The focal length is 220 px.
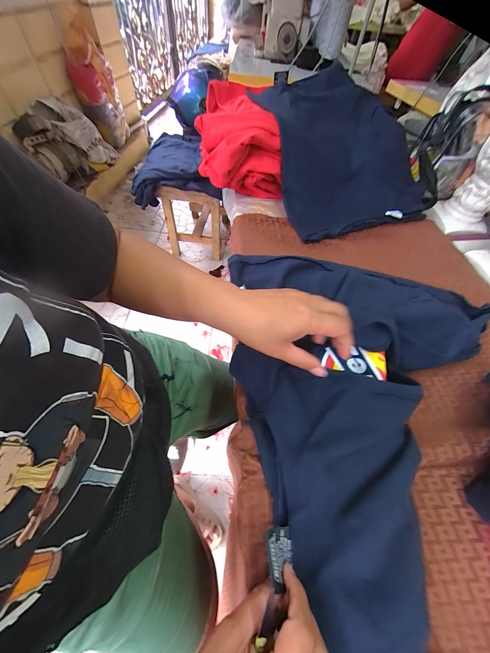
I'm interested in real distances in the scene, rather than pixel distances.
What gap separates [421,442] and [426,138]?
679 millimetres

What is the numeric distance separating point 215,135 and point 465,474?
71.5cm

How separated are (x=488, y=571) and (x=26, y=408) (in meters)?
0.466

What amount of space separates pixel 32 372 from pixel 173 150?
1.144 m

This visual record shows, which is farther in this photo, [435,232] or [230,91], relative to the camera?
[230,91]

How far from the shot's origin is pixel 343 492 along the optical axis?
0.712ft

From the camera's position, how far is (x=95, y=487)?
0.651ft

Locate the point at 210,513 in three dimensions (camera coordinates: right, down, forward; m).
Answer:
(-0.114, 0.621, 0.726)

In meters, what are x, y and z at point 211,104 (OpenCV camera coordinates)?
(-0.095, -0.624, 0.617)

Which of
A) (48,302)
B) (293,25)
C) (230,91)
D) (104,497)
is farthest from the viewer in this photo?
(293,25)

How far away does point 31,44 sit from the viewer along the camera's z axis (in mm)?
1041

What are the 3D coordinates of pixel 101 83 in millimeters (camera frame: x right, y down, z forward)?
(-879, -1486, 1341)

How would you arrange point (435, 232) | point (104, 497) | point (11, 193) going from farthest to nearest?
point (435, 232) > point (104, 497) > point (11, 193)

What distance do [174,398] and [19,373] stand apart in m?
0.269

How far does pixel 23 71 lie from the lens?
1.068 metres

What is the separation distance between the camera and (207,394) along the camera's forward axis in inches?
17.29

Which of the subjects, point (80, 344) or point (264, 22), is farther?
point (264, 22)

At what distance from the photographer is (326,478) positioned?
8.70 inches

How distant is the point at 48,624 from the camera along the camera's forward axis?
18.8 centimetres

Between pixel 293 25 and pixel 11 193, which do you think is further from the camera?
pixel 293 25

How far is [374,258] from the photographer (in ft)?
1.606

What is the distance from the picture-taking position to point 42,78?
1119mm

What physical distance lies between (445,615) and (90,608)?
1.156 ft
